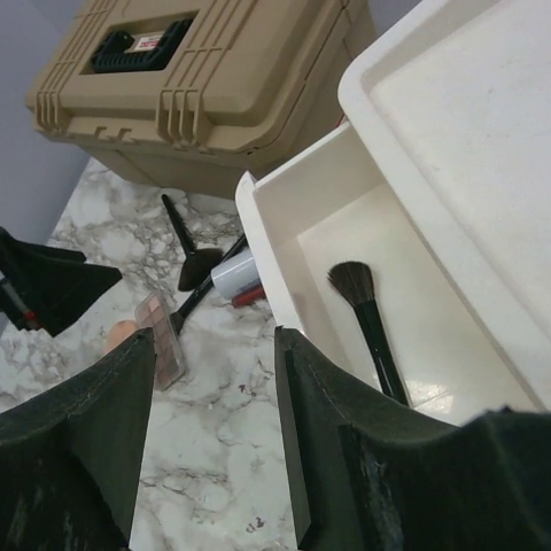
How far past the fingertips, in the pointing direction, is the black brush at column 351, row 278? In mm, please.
I'd say 110mm.
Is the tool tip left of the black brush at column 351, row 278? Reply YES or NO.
YES
